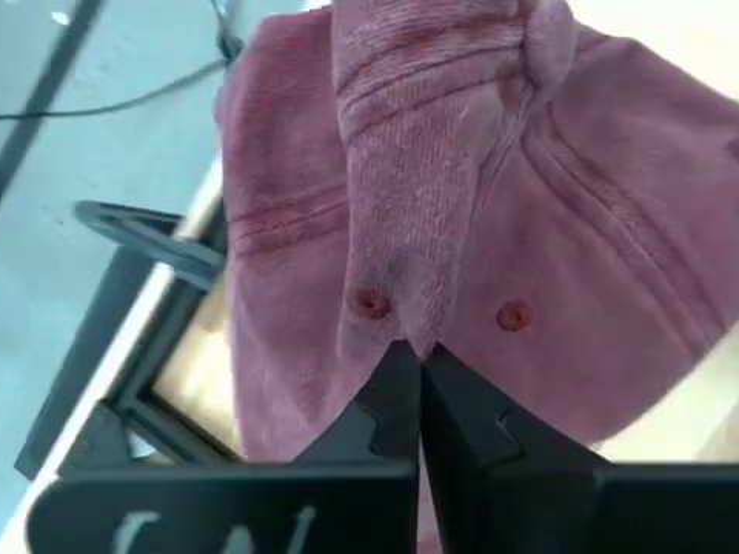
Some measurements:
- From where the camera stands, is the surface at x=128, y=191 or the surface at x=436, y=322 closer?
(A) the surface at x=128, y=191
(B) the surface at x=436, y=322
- B
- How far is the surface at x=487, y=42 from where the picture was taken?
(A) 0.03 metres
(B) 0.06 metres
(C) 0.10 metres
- C
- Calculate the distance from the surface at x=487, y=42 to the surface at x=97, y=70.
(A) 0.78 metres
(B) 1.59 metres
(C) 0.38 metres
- B
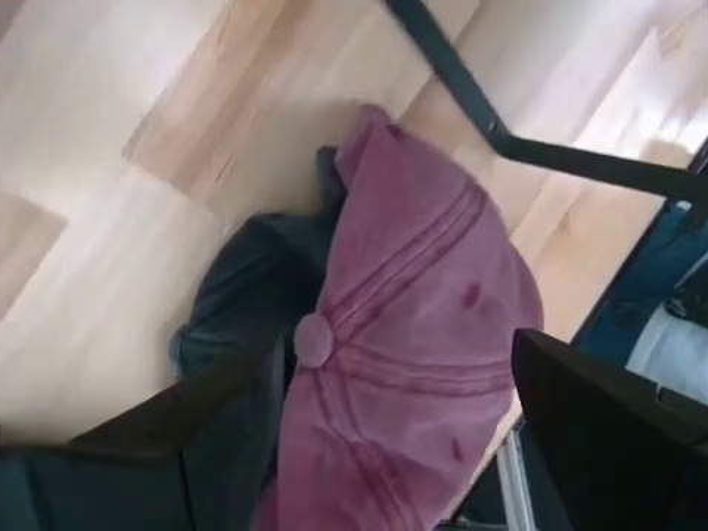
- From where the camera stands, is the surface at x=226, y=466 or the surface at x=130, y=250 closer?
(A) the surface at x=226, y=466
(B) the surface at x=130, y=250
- A
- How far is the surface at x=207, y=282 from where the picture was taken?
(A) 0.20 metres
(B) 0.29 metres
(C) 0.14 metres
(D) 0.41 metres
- A
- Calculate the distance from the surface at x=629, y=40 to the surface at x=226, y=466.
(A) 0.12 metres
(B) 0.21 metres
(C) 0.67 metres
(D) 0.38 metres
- D
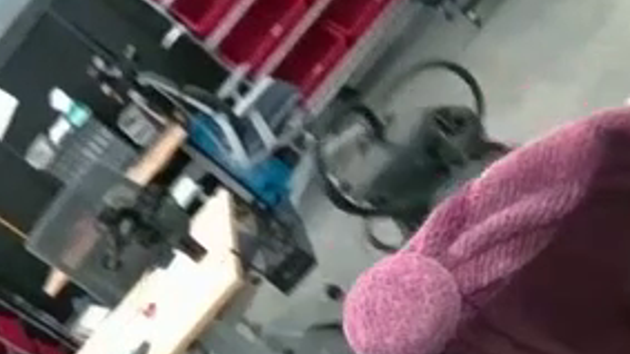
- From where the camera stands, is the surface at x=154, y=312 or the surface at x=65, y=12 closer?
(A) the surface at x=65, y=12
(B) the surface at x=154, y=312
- B
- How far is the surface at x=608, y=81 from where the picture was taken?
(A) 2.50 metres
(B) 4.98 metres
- A
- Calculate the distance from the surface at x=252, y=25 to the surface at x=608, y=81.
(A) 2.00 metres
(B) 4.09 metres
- A
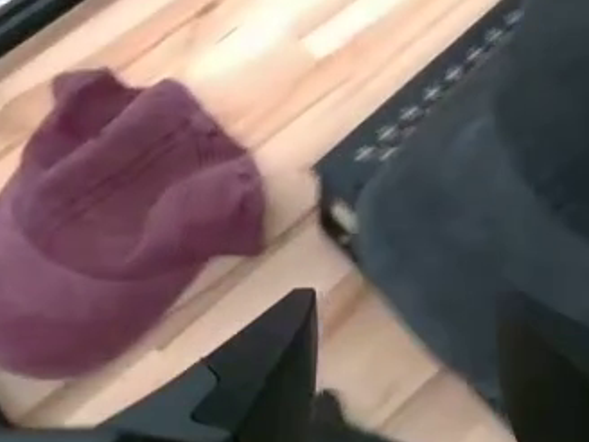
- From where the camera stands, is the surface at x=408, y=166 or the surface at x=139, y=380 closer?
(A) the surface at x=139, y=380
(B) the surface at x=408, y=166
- B
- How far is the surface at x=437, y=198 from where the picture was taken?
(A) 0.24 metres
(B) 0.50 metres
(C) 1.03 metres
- A
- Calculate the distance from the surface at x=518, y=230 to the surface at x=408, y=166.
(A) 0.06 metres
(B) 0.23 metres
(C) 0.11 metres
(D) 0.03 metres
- A
